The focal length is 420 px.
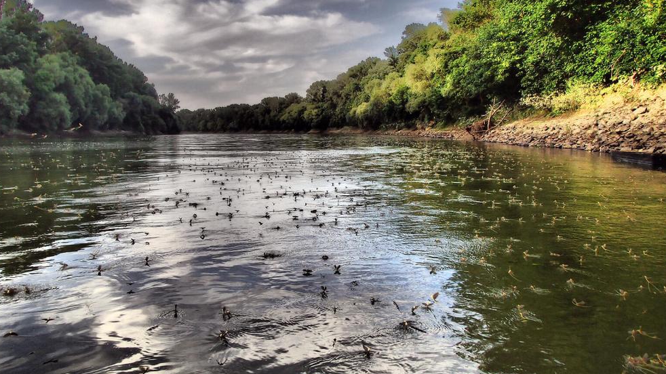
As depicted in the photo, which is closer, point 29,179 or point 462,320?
point 462,320

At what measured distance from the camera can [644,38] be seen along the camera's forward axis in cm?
3309

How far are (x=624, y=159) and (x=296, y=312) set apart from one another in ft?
84.5

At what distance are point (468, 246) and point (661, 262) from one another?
10.1ft

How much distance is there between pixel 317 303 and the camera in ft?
18.4

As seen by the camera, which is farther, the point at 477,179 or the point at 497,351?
the point at 477,179

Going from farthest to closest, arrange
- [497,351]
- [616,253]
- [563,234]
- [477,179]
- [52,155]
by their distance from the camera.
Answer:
[52,155]
[477,179]
[563,234]
[616,253]
[497,351]

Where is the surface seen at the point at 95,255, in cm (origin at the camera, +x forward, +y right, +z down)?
(771, -442, 127)

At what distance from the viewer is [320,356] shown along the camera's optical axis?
431 centimetres

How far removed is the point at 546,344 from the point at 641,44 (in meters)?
39.2

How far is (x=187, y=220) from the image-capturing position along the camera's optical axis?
10.7 metres

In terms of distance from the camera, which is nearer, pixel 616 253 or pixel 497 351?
pixel 497 351

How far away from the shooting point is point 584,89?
129 ft

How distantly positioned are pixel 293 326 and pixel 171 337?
1.38m

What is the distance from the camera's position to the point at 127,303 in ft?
18.3

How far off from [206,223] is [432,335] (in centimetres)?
712

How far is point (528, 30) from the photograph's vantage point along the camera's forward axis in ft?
148

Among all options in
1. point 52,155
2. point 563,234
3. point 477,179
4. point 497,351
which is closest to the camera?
point 497,351

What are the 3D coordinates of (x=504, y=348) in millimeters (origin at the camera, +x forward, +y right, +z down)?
(4441, 1807, 1707)

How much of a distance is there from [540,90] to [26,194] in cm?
5249

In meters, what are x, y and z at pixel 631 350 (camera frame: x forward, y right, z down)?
(4.32, 3.05, 1.67)

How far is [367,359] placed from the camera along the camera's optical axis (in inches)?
167

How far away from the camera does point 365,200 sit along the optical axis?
13753 mm
